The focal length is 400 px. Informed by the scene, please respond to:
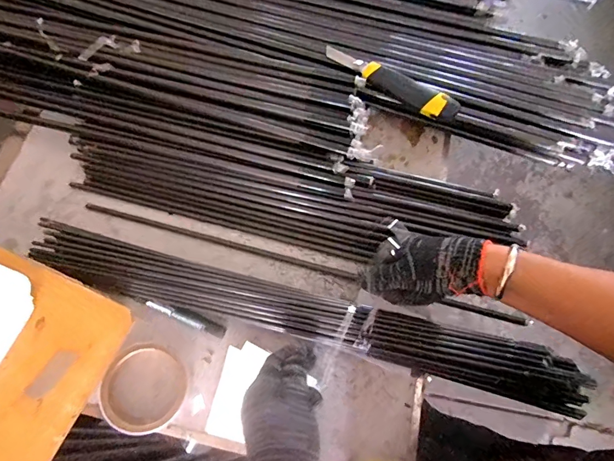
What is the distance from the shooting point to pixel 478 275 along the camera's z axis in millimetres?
377

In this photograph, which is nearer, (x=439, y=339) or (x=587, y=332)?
(x=587, y=332)

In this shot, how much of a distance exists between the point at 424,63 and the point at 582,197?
1.282m

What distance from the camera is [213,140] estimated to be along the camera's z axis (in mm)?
532

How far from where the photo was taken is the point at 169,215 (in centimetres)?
52.1

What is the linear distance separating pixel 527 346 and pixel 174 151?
0.493 metres

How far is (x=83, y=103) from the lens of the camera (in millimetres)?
544

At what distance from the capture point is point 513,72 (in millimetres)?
591

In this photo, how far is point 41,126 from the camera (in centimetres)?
53.8

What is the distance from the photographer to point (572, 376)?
16.88 inches

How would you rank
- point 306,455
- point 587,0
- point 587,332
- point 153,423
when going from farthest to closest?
point 587,0, point 153,423, point 587,332, point 306,455

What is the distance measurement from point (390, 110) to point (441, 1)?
21.7 centimetres

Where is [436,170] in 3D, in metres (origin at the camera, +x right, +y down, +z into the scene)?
(0.188, -0.087, 0.578)

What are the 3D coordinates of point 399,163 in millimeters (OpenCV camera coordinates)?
(134, -96, 574)

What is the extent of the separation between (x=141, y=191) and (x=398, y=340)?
0.376 m

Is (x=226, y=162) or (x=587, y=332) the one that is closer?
(x=587, y=332)

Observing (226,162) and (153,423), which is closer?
(153,423)

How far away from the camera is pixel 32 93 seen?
1.788ft

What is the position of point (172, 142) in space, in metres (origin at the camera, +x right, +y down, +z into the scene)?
(-0.181, -0.117, 0.533)

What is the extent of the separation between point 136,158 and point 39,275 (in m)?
0.217

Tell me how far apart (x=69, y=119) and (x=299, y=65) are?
0.322 meters

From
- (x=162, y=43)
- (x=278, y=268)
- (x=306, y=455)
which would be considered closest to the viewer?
(x=306, y=455)

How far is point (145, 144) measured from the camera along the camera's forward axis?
0.535 metres
